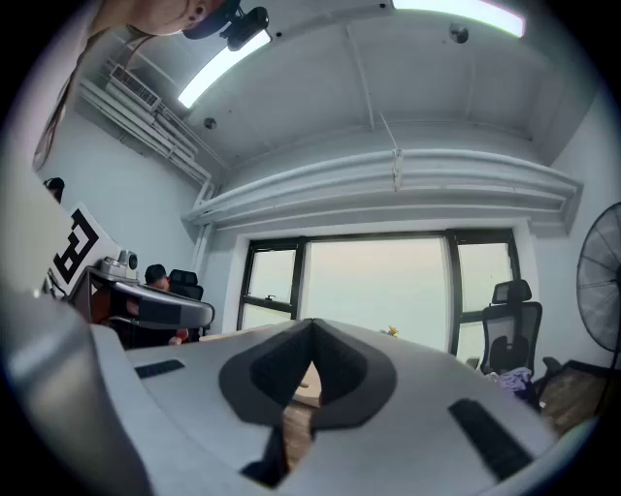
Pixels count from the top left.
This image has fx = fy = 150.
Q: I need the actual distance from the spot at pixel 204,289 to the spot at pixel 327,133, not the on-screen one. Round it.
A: ~3.1 m.
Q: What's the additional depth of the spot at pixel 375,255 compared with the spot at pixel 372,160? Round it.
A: ~0.6 m.
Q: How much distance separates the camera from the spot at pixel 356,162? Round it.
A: ~0.9 m.
